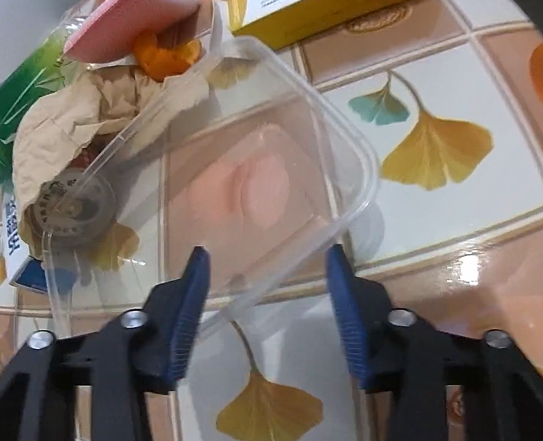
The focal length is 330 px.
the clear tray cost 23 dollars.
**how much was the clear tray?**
the clear tray cost 23 dollars.

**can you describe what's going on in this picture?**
a clear plastic tray sits over a tile-patterned surface decorated with ginkgo leaves. a mix of items is bunched up around the top left, including something pink, something green and some brown paper. two dark gripper fingers come in from the bottom.

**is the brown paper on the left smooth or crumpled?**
crumpled

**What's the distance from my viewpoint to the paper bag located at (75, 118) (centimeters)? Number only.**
16.5

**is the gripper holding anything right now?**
no, it doesn't look like it's gripping anything, though its fingers are right by the edge of something clear.

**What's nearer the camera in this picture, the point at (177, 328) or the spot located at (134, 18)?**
point at (177, 328)

